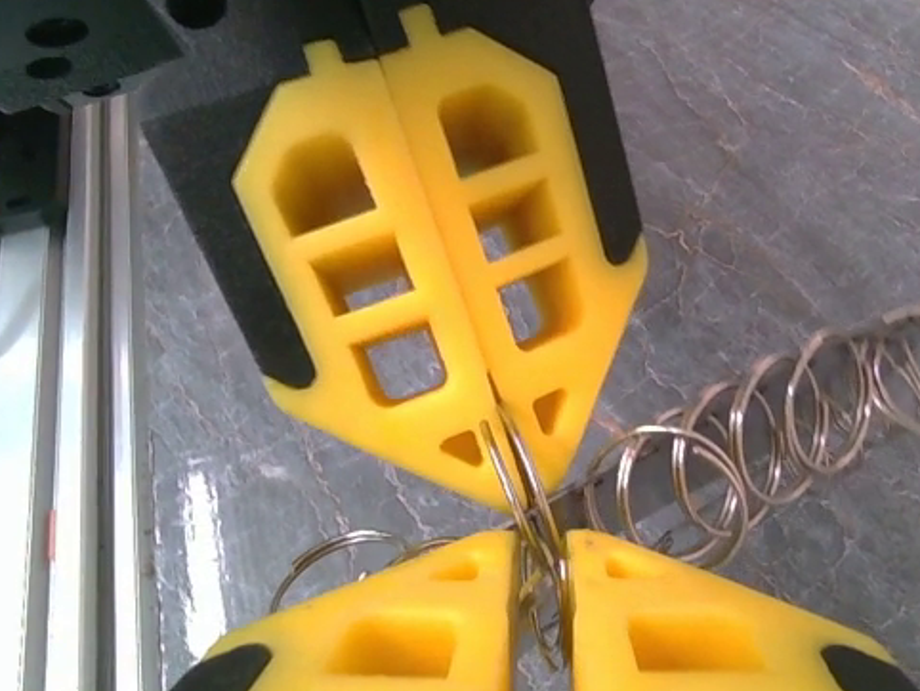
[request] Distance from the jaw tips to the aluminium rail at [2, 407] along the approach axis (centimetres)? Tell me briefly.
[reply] Estimated 18.2 centimetres.
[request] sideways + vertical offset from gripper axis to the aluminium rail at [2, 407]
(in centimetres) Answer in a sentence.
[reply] It's 22.2 centimetres to the left and 10.5 centimetres down in the gripper's frame.
